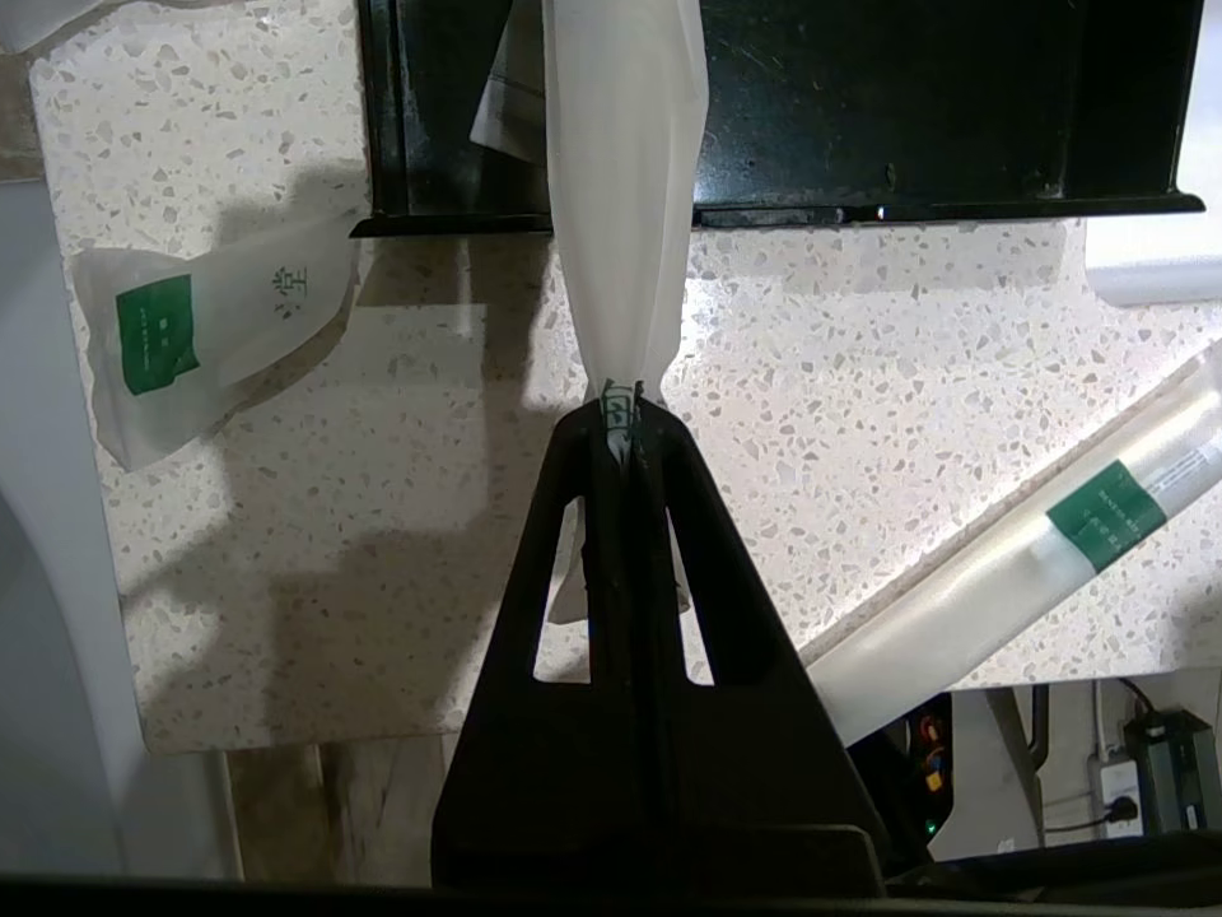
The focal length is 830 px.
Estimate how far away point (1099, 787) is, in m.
1.211
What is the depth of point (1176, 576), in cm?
28.2
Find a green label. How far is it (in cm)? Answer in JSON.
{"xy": [1105, 517], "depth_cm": 26.1}
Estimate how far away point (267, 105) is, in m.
0.242
